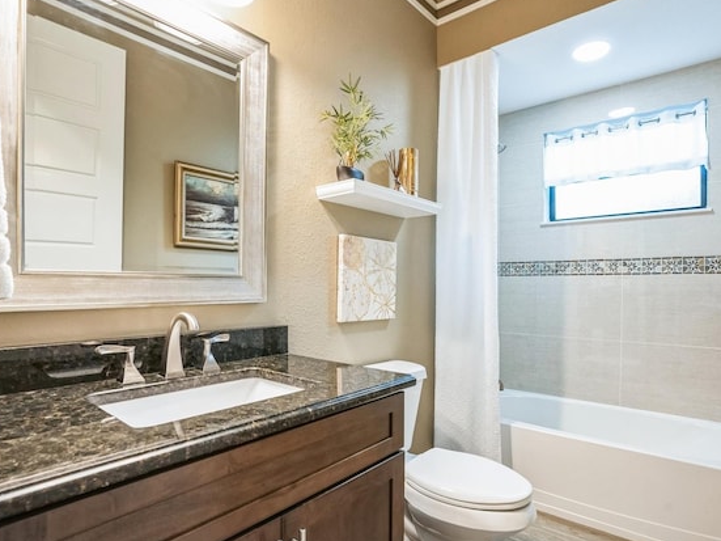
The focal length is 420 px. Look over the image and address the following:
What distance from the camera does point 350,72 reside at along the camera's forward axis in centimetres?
186

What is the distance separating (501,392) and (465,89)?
76.9 inches

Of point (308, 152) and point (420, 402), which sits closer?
point (308, 152)

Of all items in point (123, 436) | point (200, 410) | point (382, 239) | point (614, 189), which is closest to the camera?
point (123, 436)

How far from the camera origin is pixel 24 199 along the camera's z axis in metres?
1.02

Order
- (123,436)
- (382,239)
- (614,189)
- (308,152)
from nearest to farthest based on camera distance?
(123,436)
(308,152)
(382,239)
(614,189)

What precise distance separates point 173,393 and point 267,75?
1096 mm

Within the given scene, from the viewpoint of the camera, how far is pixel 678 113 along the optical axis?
7.86 ft

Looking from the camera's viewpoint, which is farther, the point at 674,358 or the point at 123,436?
the point at 674,358

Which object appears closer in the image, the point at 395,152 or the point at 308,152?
the point at 308,152

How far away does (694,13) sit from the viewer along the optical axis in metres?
1.86

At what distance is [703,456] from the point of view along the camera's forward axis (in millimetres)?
2135

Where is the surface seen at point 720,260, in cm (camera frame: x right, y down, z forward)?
(198, -6, 224)

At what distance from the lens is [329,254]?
176 centimetres

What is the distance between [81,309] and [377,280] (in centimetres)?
116

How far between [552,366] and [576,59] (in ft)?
6.15

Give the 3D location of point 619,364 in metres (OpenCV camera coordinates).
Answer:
(1.60, 0.58, 2.54)

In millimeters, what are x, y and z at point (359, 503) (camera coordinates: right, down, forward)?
(-2, 555, 1007)

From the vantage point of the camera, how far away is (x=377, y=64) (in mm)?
2010

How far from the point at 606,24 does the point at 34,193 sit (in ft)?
7.67

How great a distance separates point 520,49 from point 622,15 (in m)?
0.46

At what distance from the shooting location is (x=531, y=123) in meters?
2.92

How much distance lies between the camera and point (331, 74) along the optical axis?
5.81 ft
